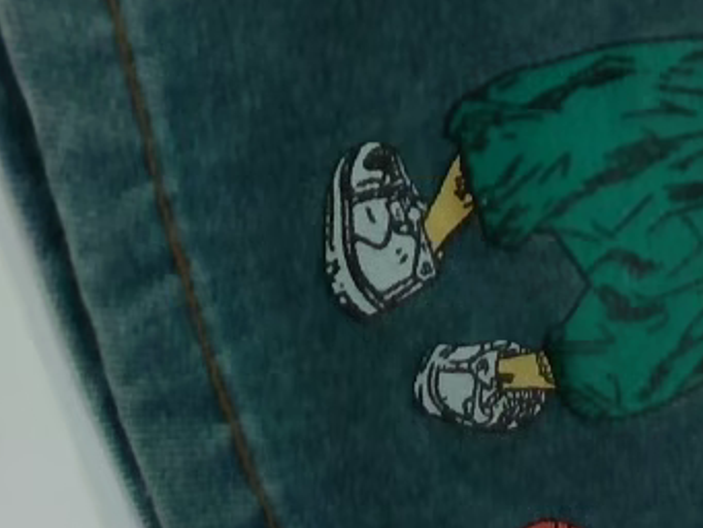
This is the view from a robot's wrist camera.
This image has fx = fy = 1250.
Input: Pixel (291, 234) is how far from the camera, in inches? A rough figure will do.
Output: It's 7 in away.
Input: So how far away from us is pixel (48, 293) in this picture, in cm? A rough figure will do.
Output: Approximately 17 cm.
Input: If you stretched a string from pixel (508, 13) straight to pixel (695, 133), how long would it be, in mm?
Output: The distance is about 41 mm.
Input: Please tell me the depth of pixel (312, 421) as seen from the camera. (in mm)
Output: Pixel (312, 421) sits about 184 mm away.
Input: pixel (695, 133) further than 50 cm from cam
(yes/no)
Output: No
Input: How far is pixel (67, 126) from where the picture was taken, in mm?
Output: The depth is 169 mm.
